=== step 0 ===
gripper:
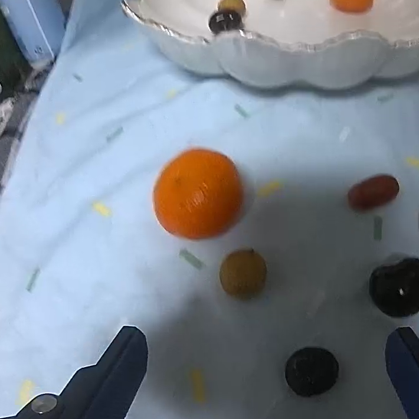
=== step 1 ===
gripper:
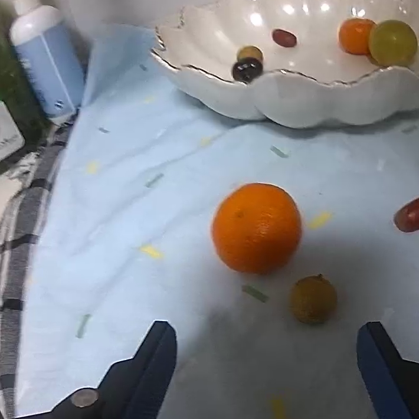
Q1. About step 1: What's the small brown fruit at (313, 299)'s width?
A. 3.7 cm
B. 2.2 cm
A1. B

